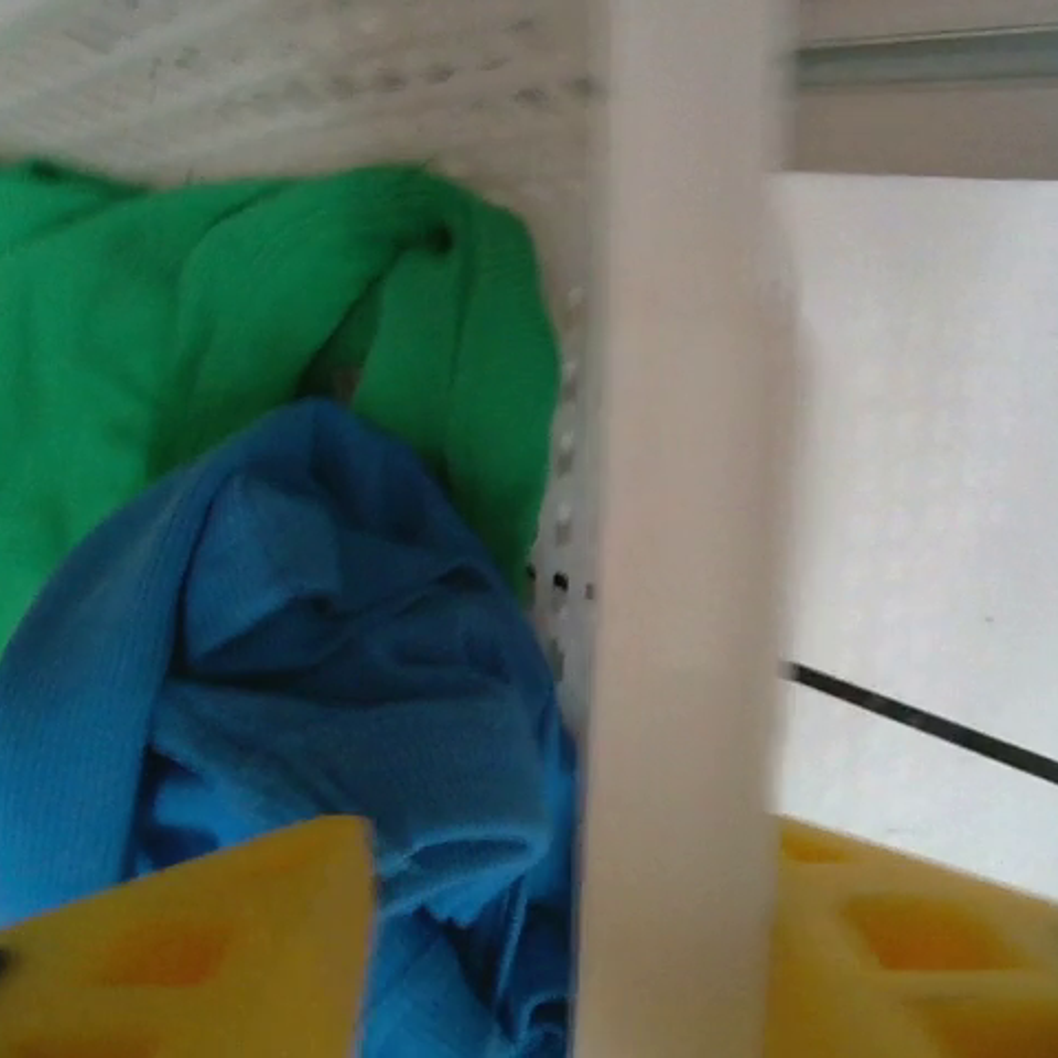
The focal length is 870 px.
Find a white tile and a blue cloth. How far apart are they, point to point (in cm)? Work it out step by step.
White tile: at (1010, 571), depth: about 14.6 cm
Blue cloth: at (285, 640), depth: about 14.2 cm
Difference in the image plane: about 12.2 cm
Depth difference = 14.6 - 14.2 = 0.4 cm
Distance = sqrt(difference in the image plane^2 + depth difference^2) = sqrt(12.2^2 + 0.4^2) = 12.2 cm
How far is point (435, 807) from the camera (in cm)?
13.4
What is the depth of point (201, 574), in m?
0.14
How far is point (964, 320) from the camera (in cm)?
14.6
